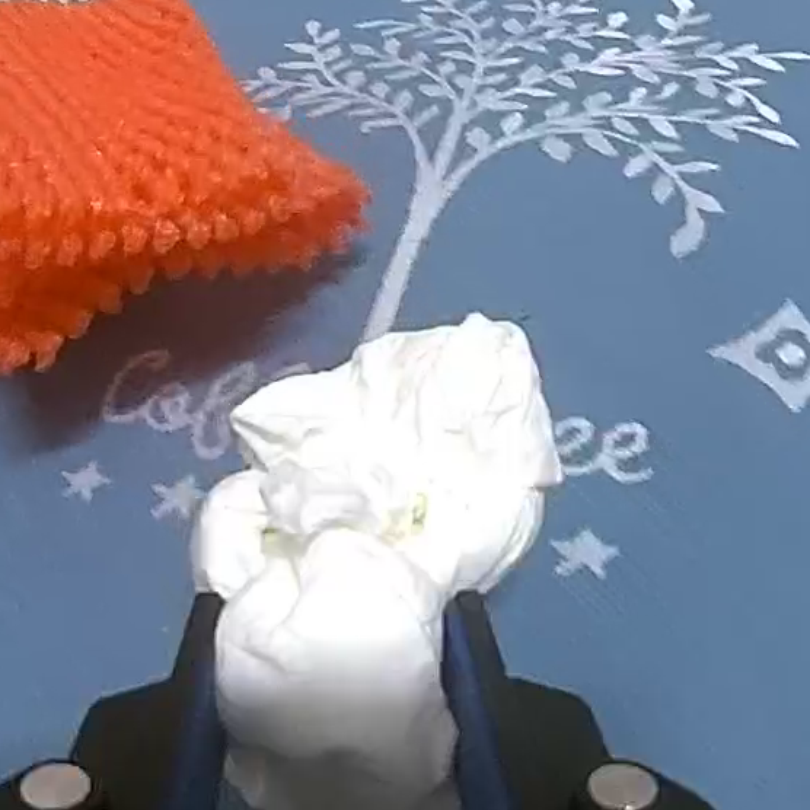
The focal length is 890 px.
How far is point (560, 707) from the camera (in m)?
0.091
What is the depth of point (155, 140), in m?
0.174
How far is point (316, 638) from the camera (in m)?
0.105
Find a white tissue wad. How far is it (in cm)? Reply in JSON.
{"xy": [404, 471], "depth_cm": 12.8}
